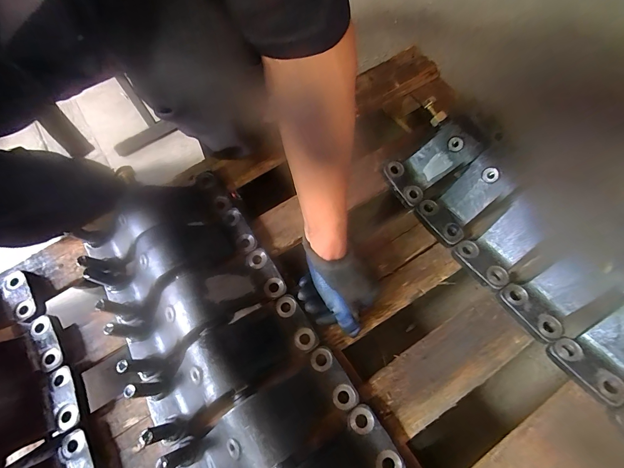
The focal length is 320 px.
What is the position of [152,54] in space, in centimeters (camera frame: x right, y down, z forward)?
(-12.4, -14.0, 24.6)

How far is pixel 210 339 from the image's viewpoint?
1.210 ft

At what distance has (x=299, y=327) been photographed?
427 mm

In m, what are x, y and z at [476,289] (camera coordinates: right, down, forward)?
(0.285, 0.096, 0.546)

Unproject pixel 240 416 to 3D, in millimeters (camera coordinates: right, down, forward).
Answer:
(-75, 191, 329)

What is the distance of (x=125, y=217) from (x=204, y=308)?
179mm

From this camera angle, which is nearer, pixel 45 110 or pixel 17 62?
pixel 17 62

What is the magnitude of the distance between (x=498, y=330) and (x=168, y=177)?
0.712 metres

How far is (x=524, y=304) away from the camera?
419 millimetres

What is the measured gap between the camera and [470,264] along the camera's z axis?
1.483ft

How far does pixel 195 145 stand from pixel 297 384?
569 mm

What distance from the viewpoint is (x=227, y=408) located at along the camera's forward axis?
0.407 meters

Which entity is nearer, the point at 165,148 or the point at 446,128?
the point at 446,128

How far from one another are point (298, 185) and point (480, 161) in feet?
0.923

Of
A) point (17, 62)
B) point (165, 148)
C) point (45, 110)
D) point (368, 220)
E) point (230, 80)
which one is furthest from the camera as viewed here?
point (165, 148)

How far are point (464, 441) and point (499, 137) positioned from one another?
20.03 inches

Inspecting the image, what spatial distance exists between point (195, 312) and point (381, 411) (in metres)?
0.262

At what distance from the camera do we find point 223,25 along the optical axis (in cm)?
23.7

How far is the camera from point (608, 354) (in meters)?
0.379

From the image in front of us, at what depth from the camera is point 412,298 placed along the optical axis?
18.24 inches

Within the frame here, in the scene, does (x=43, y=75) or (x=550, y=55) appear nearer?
(x=43, y=75)

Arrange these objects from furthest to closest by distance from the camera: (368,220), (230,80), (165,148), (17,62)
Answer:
(165,148) > (368,220) > (17,62) > (230,80)

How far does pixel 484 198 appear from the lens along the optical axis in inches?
18.04
